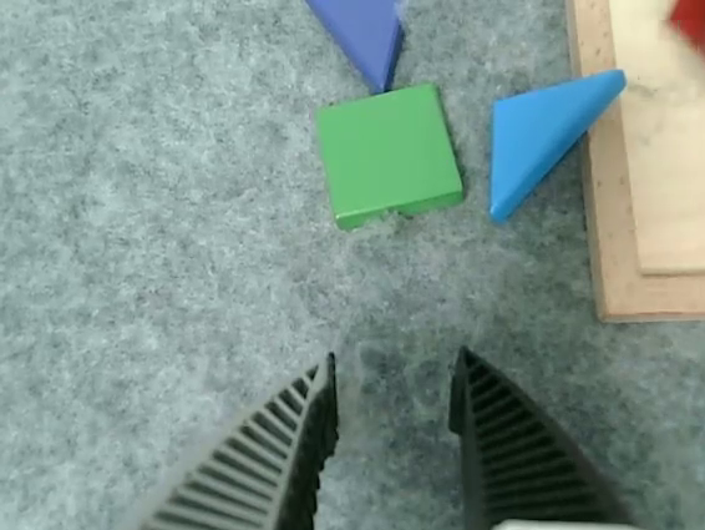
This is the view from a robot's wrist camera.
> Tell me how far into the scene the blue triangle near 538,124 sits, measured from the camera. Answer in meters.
0.147 meters
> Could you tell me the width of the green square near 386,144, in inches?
1.4 inches
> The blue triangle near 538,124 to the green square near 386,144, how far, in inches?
1.6 inches
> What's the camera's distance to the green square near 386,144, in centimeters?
15.5 centimeters
